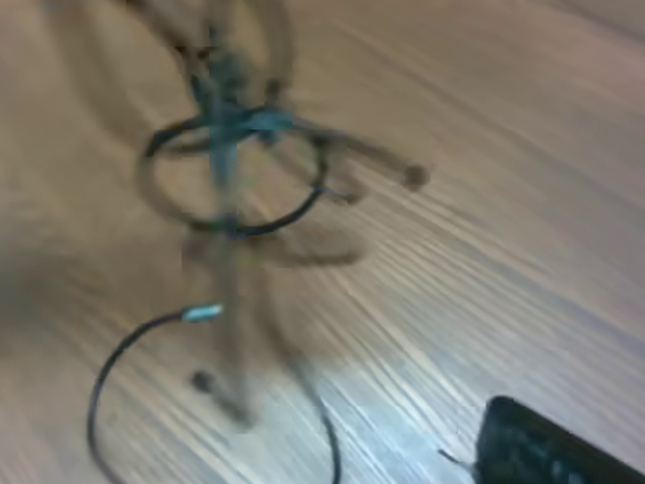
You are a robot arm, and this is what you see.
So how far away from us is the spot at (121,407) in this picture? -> Around 464 mm
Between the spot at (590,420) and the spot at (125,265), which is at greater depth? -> The spot at (125,265)
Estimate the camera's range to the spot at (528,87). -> Around 574 mm
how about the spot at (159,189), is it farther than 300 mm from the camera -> Yes
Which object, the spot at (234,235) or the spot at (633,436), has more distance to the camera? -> The spot at (234,235)
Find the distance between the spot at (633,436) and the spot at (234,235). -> Around 344 mm
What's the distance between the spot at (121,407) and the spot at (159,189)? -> Around 213 mm
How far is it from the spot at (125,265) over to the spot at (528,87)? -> Around 426 mm
